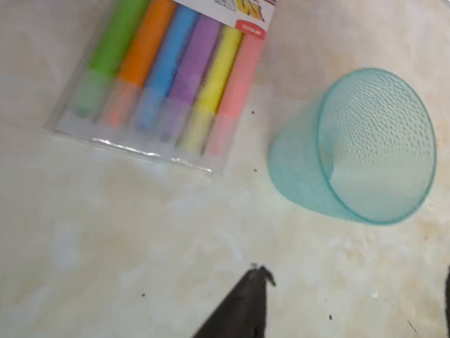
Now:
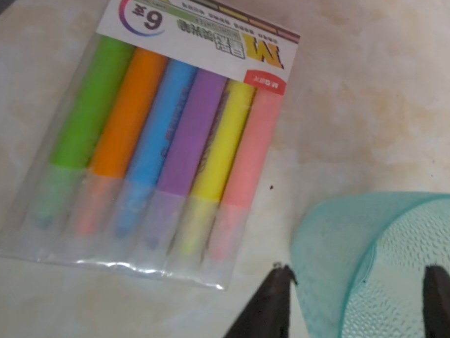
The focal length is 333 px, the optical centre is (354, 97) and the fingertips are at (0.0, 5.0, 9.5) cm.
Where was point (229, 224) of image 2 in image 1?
[222, 129]
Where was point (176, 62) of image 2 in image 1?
[184, 8]
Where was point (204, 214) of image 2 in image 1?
[204, 121]
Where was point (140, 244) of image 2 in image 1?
[156, 137]
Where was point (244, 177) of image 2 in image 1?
[234, 97]
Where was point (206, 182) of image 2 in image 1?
[205, 97]
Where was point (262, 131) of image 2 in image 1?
[248, 64]
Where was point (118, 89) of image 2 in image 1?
[139, 22]
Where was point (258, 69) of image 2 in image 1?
[245, 19]
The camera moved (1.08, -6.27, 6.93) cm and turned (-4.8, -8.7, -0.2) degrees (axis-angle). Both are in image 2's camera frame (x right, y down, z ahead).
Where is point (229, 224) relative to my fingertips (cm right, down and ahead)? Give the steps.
In image 1: (222, 129)
Lens distortion: small
With the camera's turn undone = (222, 129) rotated by (4.8, 8.7, 0.2) degrees = (278, 100)
Disparity in y = 100 - 224 = -124 px
Pixels from centre = 100 - 97 = 3 px
Depth = (focal length * move down - pixels from centre * move ahead) / disparity = (333 * (-6.27) - 3 * 6.93) / (-124) = (-2087.91 - 20.79) / (-124) = -2108.7 / (-124) = 17.0 cm
Right of the camera ~ -6.4 cm
Down from the camera ~ 6.1 cm
From the fingertips = (right, down, depth) - fingertips = (-6.4, 6.1, 17.0) - (0.0, 5.0, 9.5) = (-6.4, 1.1, 7.5) cm
Between the fingers? no
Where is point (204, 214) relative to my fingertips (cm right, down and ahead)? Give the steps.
In image 1: (204, 121)
Lens distortion: small
With the camera's turn undone = (204, 121) rotated by (4.8, 8.7, 0.2) degrees = (262, 92)
Disparity in y = 92 - 214 = -122 px
Pixels from centre = 92 - 97 = -5 px
Depth = (focal length * move down - pixels from centre * move ahead) / disparity = (333 * (-6.27) - (-5) * 6.93) / (-122) = (-2087.91 - (-34.65)) / (-122) = -2053.26 / (-122) = 16.8 cm
Right of the camera ~ -7.7 cm
Down from the camera ~ 5.6 cm
From the fingertips = (right, down, depth) - fingertips = (-7.7, 5.6, 16.8) - (0.0, 5.0, 9.5) = (-7.7, 0.6, 7.3) cm
Between the fingers? no
